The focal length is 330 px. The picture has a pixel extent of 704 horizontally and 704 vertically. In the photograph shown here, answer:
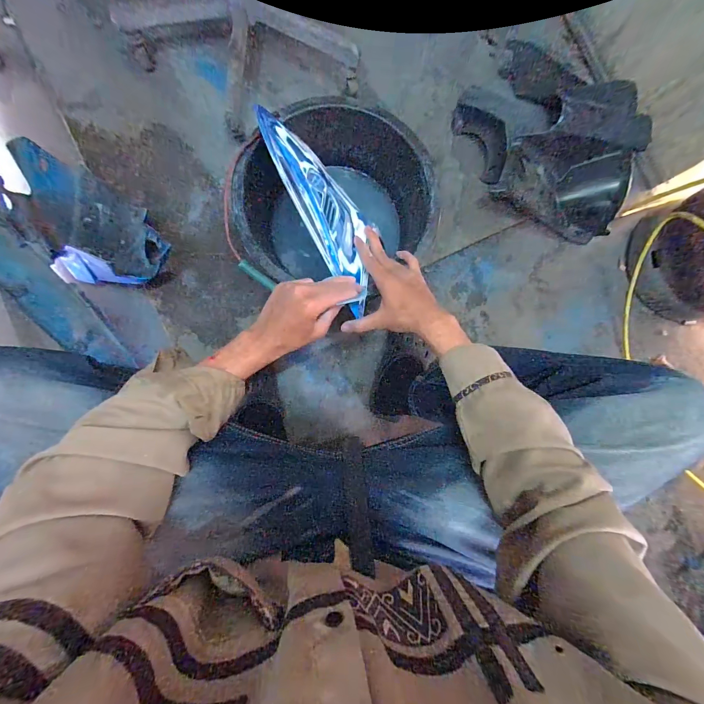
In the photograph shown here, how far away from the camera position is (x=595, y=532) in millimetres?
293

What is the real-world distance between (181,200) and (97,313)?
313 millimetres

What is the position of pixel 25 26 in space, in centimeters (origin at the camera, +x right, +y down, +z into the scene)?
(-77.2, -77.1, 78.6)

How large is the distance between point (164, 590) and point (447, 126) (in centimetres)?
98.9

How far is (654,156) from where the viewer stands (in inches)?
32.96

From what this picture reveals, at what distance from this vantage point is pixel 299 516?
39.9 centimetres

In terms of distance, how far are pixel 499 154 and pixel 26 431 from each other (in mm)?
971

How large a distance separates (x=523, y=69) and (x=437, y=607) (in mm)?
1079

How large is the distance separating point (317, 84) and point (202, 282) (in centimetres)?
53.8

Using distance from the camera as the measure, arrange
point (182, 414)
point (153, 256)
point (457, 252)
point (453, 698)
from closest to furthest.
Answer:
point (453, 698), point (182, 414), point (153, 256), point (457, 252)

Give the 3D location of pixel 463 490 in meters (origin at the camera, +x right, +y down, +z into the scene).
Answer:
(0.138, 0.171, 0.412)

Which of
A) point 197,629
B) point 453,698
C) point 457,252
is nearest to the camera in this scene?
point 453,698

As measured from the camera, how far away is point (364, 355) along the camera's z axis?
0.799 m

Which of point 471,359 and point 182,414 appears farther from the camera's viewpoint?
point 471,359

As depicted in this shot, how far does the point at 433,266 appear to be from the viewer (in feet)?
2.632

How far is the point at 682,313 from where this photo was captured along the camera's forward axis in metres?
0.835

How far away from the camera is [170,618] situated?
228 millimetres

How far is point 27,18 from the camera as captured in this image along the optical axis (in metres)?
0.785

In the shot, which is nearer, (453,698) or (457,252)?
(453,698)

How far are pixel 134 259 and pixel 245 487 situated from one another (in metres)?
0.587

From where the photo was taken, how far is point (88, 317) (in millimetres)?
656

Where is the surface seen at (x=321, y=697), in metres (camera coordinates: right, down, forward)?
(-0.016, 0.185, 0.177)

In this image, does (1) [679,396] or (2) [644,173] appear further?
(2) [644,173]
